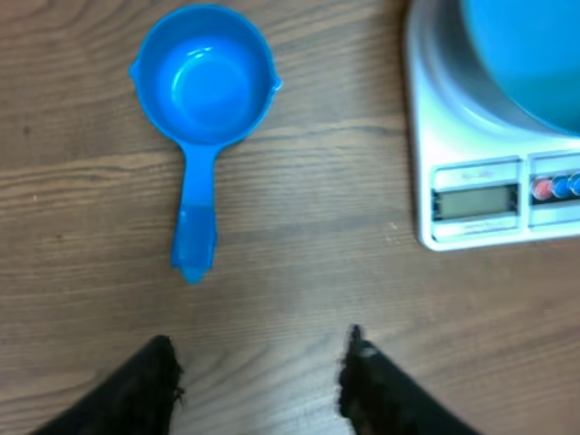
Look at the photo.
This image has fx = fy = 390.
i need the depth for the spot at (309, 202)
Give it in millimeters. 300
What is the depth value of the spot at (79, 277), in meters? 0.289
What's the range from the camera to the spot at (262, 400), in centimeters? 31.0
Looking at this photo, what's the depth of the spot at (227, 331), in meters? 0.303
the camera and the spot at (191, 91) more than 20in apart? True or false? false
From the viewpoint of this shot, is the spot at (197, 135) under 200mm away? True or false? false
